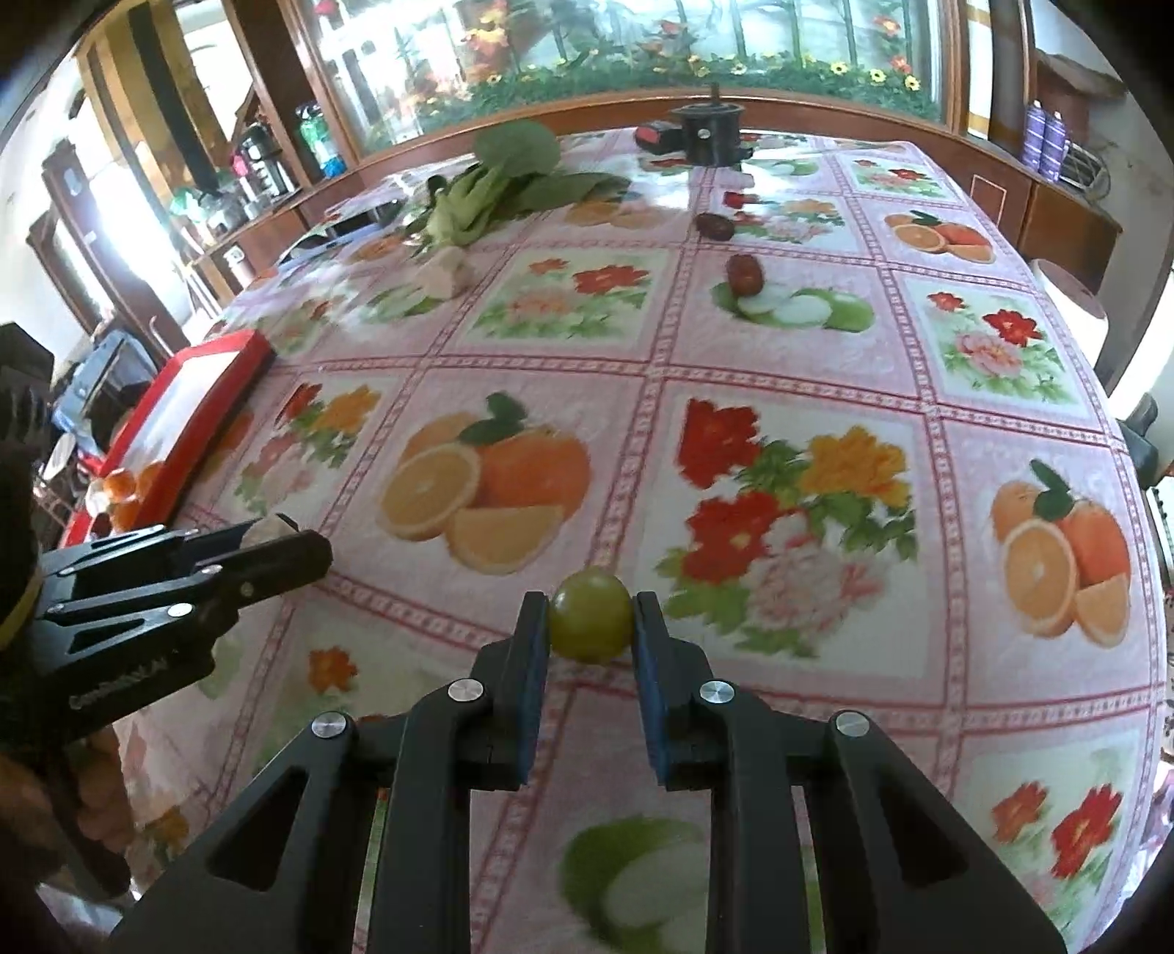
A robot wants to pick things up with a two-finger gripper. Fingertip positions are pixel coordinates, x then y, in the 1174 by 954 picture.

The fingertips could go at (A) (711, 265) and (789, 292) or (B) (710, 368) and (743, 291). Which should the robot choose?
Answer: A

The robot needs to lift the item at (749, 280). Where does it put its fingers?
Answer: [[708, 285], [778, 280]]

